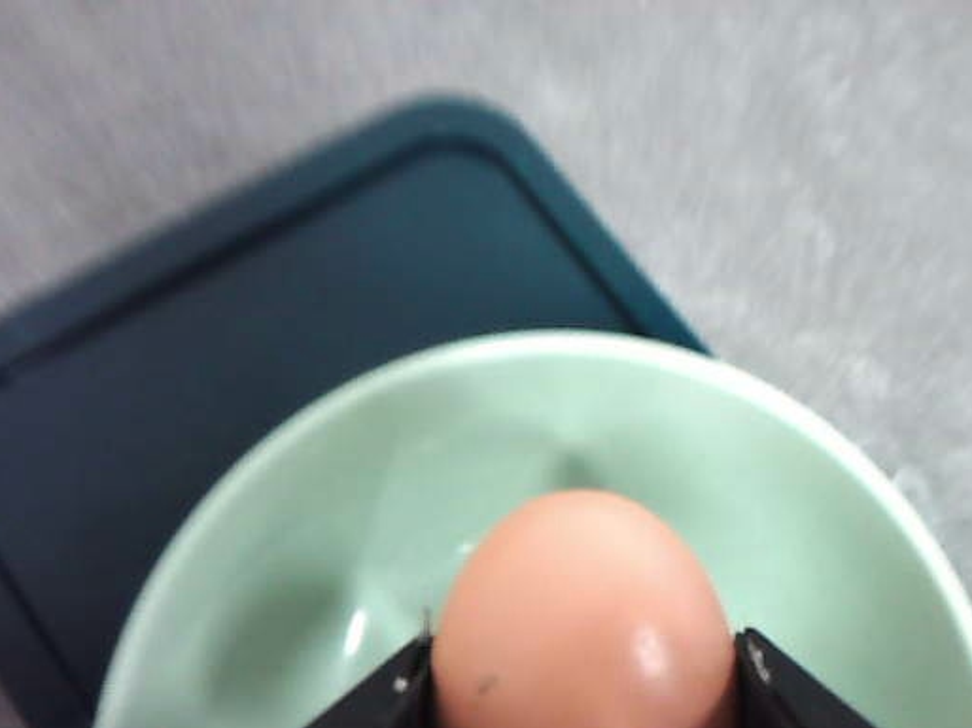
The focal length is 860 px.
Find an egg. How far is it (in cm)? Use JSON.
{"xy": [583, 662], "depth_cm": 10.1}
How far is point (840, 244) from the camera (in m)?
0.24
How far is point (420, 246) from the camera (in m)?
0.22
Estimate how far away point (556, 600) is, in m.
0.10
